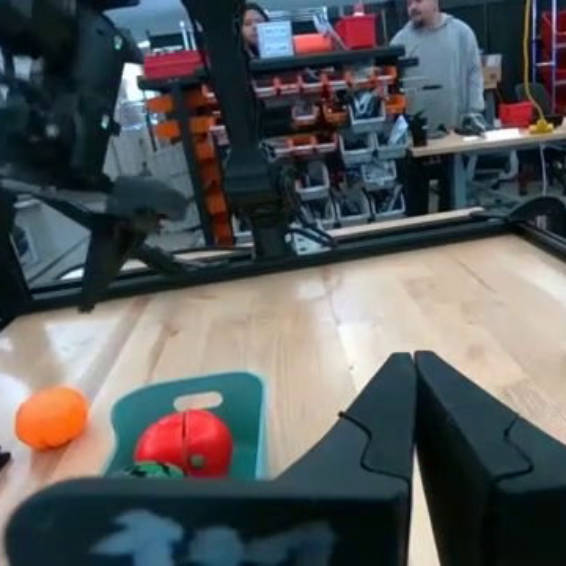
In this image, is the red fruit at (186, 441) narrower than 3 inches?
Yep.
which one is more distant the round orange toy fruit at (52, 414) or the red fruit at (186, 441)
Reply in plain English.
Out of the round orange toy fruit at (52, 414) and the red fruit at (186, 441), the one further from the camera is the round orange toy fruit.
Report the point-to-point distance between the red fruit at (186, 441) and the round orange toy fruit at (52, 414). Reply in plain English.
The straight-line distance between the red fruit at (186, 441) and the round orange toy fruit at (52, 414) is 6.2 inches.
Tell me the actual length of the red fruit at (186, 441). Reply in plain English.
Taking its longest dimension, the red fruit at (186, 441) measures about 2.1 inches.
